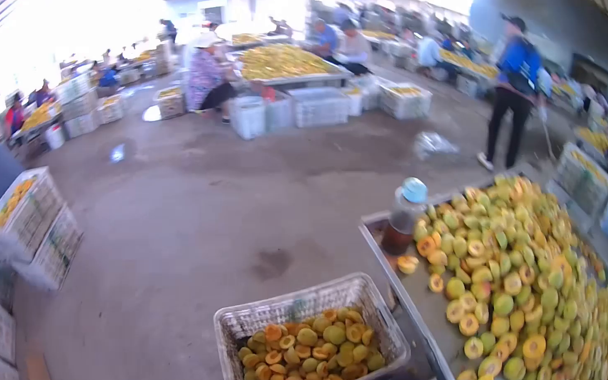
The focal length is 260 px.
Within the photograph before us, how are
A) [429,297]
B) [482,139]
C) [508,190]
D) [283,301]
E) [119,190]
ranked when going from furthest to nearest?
[482,139]
[119,190]
[508,190]
[283,301]
[429,297]

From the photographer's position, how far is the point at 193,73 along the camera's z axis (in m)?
2.326

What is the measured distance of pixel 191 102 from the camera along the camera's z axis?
2416mm

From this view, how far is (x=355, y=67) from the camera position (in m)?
2.848

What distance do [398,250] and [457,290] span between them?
0.800 feet

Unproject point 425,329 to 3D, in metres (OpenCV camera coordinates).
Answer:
(0.301, 0.346, 0.507)

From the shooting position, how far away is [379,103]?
8.938 feet

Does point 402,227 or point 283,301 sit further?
point 283,301

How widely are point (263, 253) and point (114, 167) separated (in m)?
1.669

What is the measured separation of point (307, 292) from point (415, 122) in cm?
230.2

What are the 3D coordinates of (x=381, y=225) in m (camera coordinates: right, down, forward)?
(0.255, 0.120, 0.812)

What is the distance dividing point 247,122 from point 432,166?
1.649m

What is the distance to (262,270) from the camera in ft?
3.847

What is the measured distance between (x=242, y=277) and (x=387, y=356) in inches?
29.07

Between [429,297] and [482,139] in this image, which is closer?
[429,297]

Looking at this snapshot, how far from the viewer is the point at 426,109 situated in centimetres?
258.7

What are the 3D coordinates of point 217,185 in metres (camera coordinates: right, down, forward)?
(-0.573, -0.026, 1.623)

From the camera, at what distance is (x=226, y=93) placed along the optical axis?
2.350m

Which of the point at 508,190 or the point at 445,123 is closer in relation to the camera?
the point at 508,190

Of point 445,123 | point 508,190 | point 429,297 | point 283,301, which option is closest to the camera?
point 429,297

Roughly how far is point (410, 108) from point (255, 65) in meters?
1.766

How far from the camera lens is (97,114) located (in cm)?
230.8

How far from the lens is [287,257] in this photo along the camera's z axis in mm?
1240
